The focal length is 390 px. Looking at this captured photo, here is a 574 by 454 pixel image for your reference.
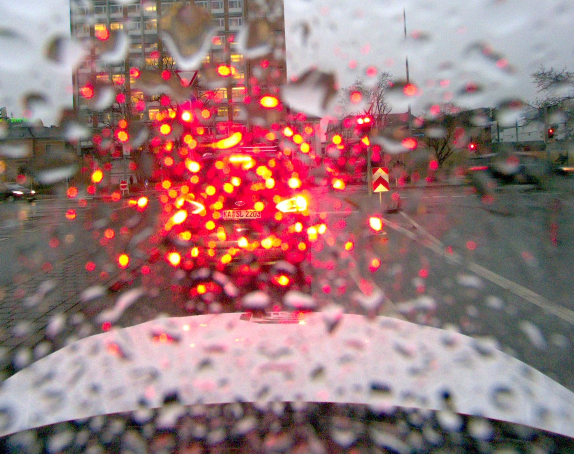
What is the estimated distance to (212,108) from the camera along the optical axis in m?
12.4

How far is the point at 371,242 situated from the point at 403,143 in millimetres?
3197

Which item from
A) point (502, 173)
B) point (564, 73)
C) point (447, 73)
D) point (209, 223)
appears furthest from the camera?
point (564, 73)

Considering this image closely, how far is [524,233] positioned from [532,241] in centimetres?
91

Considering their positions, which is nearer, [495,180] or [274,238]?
[274,238]

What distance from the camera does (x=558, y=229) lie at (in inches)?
350

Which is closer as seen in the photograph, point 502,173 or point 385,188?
point 385,188

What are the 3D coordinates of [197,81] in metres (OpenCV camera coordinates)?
(-2.89, -4.63, 12.03)

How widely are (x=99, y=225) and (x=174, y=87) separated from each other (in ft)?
62.7

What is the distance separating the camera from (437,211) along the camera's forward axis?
12.2m

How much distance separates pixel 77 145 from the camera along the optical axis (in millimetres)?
74355

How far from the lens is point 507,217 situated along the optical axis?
10.7m

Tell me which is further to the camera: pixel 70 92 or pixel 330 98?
pixel 70 92

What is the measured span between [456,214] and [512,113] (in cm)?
7117

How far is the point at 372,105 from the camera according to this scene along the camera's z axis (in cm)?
1515

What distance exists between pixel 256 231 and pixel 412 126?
12.0m

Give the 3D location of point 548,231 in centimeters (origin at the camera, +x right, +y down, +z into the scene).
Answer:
(542, 5, 858)

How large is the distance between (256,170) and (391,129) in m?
8.63

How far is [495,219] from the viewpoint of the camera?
10.4 m

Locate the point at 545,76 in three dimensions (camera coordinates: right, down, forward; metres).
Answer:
(29.86, -17.17, 44.87)

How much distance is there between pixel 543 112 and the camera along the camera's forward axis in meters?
24.1

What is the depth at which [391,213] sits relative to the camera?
493 inches

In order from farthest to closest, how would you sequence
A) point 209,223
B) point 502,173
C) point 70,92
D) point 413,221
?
point 70,92 > point 502,173 > point 413,221 > point 209,223
